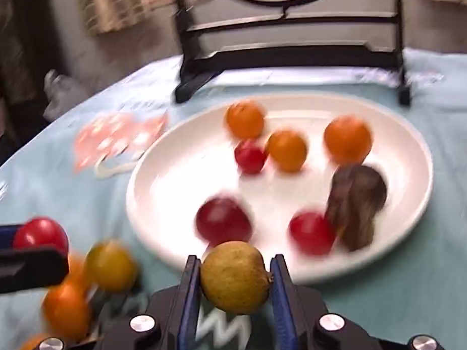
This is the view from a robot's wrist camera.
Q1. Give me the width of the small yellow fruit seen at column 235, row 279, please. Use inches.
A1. 1.0 inches

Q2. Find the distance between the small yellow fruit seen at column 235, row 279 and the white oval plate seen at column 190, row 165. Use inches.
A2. 8.8 inches

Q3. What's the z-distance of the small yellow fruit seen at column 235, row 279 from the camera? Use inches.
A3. 4.1 inches

